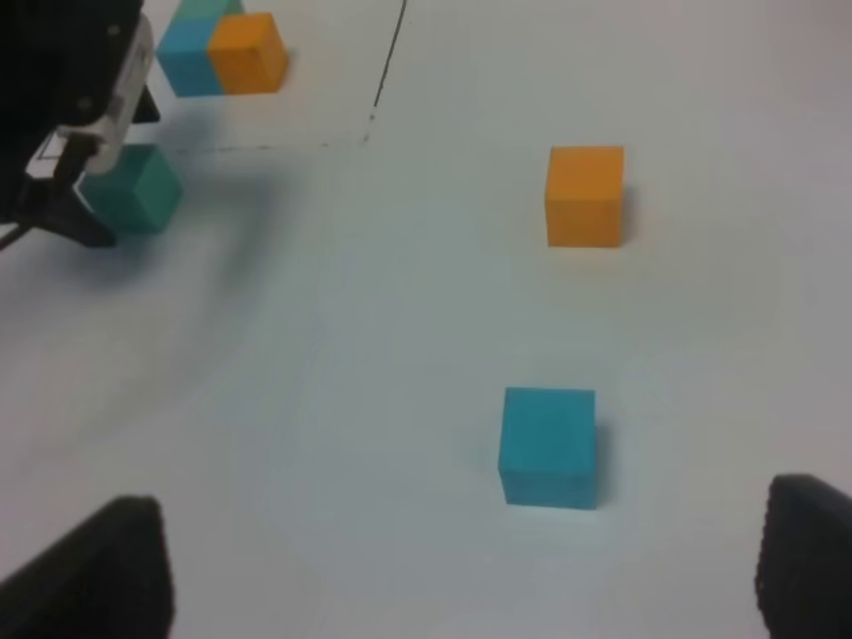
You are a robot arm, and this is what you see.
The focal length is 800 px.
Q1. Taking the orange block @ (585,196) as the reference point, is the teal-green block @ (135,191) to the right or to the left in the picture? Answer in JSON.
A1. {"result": "left"}

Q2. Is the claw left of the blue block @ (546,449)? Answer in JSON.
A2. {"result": true}

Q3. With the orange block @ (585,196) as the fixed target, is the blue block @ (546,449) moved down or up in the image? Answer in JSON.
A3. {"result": "up"}

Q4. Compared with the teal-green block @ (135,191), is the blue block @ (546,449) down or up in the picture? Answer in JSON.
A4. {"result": "down"}

